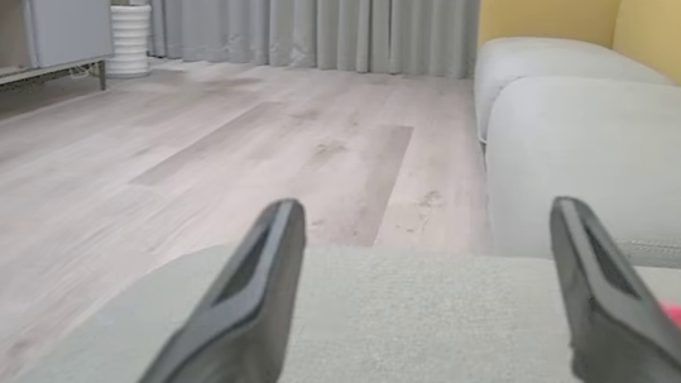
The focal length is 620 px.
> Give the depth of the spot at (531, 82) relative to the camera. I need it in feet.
5
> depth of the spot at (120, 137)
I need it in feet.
7
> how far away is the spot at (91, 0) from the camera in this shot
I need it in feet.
9
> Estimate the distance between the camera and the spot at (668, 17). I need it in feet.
6
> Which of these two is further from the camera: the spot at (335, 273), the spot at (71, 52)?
spot at (71, 52)
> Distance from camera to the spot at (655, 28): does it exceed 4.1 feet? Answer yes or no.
Yes.
